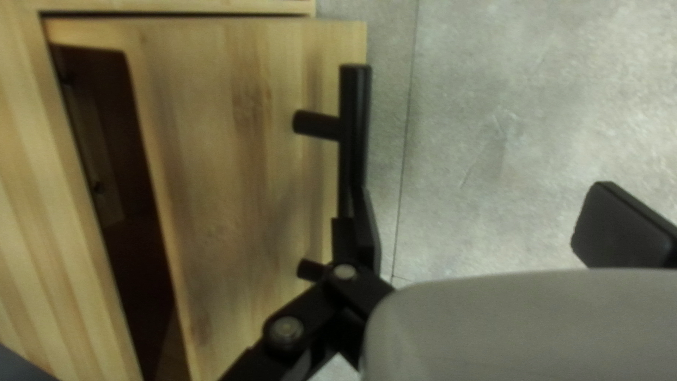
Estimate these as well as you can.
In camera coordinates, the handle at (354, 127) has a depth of 14.5 centimetres.
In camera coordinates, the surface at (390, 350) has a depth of 7.1 centimetres.
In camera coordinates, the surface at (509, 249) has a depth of 22.8 centimetres.
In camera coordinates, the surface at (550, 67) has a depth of 18.5 centimetres.
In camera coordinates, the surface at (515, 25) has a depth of 18.5 centimetres.
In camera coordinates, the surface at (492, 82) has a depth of 19.9 centimetres.
